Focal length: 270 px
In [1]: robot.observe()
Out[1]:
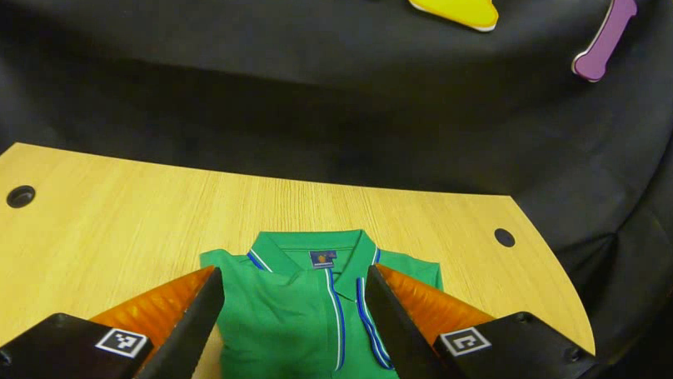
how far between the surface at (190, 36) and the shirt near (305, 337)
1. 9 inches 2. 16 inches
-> 2.
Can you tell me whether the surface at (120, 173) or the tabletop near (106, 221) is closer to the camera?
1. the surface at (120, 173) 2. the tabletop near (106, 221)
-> 2.
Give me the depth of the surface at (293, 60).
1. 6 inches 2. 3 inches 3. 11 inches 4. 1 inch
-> 3.
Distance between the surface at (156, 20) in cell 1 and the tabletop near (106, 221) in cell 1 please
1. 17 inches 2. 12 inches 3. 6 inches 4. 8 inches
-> 2.
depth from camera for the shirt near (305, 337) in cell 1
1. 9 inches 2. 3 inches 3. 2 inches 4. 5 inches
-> 1.
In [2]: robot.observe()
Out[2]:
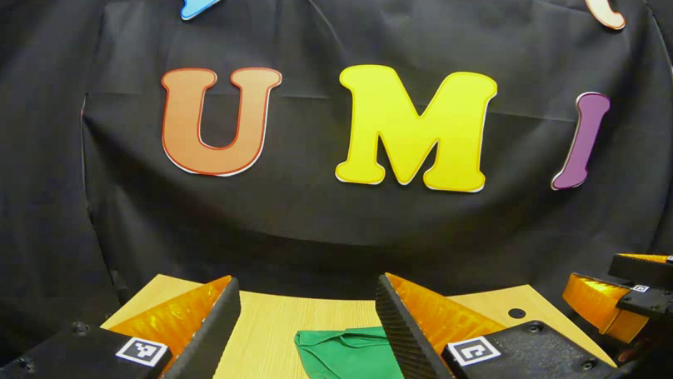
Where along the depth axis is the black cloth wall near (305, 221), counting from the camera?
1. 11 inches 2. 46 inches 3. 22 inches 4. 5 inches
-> 3.
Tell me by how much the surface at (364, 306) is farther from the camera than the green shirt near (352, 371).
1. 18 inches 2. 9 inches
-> 2.
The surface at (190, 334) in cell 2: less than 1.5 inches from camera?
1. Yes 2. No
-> 2.
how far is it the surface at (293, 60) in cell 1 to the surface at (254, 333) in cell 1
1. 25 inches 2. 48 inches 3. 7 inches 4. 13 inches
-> 4.
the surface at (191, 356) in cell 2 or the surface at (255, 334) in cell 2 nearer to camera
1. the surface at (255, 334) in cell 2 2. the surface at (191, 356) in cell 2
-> 2.
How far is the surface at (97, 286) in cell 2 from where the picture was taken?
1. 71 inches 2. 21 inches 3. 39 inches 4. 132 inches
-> 2.
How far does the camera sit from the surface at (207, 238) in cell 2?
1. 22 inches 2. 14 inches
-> 1.
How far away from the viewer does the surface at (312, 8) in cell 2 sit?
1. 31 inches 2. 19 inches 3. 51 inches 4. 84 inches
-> 2.
